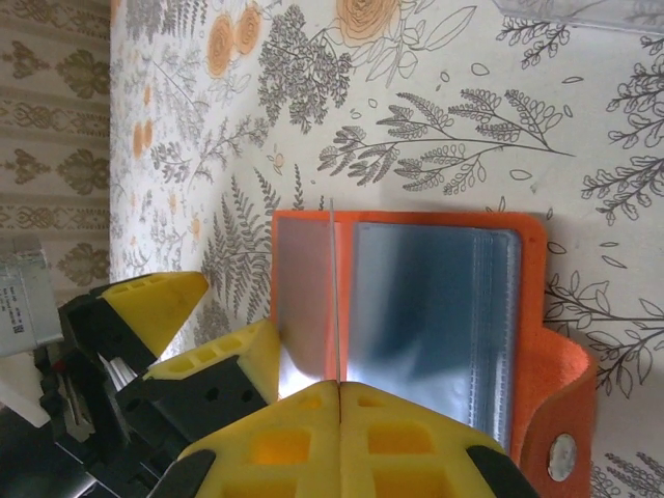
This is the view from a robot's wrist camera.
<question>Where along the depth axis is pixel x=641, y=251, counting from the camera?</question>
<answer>Approximately 96 millimeters.</answer>
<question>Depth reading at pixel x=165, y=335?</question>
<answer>Approximately 275 millimeters.</answer>
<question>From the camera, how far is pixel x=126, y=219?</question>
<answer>Approximately 488 millimeters.</answer>
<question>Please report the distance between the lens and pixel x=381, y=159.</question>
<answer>Approximately 161 millimeters.</answer>
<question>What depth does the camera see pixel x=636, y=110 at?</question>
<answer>Approximately 96 millimeters.</answer>
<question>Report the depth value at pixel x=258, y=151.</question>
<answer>Approximately 237 millimeters.</answer>
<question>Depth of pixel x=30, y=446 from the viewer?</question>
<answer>Approximately 174 millimeters.</answer>
